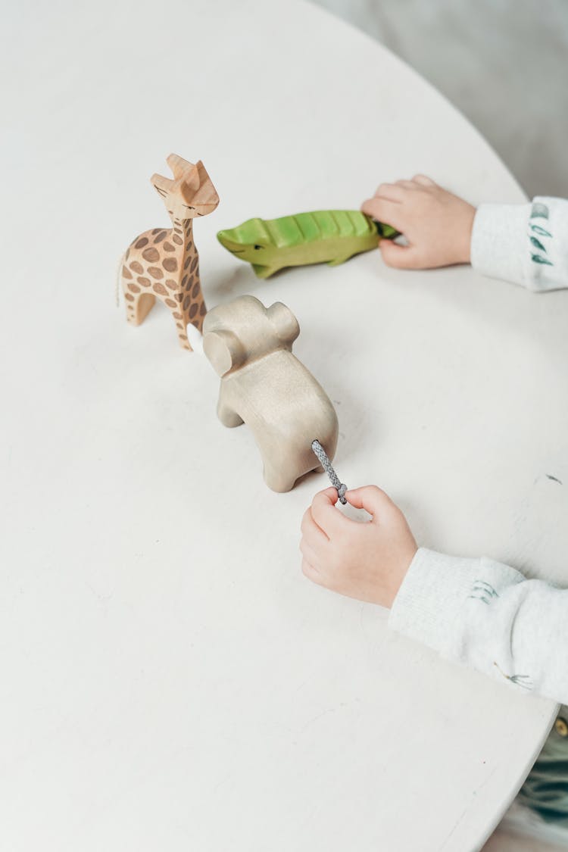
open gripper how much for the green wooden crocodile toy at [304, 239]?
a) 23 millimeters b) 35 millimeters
b)
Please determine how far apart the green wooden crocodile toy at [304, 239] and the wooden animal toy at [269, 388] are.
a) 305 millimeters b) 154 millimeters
b)
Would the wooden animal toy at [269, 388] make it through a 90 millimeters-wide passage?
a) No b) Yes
b)
